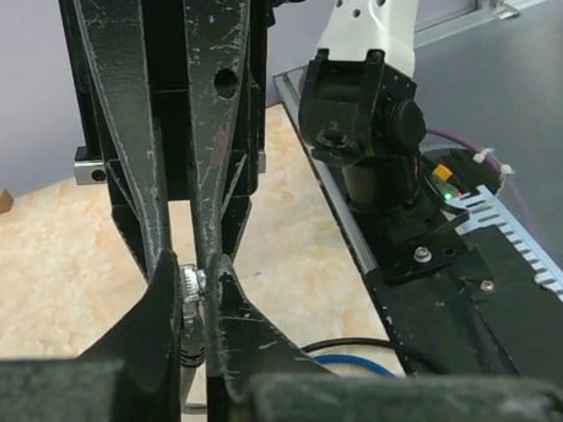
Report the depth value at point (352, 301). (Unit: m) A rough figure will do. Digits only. 0.45
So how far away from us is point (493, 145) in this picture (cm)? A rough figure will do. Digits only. 54
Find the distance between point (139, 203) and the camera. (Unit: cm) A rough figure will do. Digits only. 16
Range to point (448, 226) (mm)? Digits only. 457
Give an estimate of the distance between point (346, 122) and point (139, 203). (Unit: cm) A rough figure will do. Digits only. 27
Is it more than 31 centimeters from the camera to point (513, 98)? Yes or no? yes
